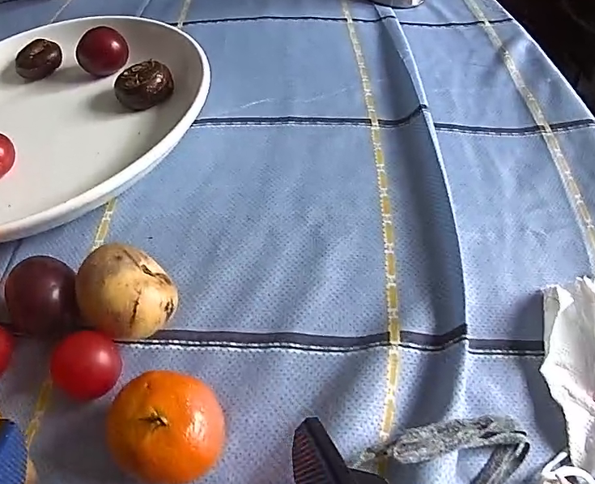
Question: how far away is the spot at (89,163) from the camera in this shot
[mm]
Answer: 290

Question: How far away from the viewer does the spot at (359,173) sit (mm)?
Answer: 297

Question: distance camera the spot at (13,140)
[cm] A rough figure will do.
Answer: 31

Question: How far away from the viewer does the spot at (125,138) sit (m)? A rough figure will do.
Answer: 0.31

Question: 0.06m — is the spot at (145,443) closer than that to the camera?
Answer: no

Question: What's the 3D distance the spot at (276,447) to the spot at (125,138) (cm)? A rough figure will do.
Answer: 22

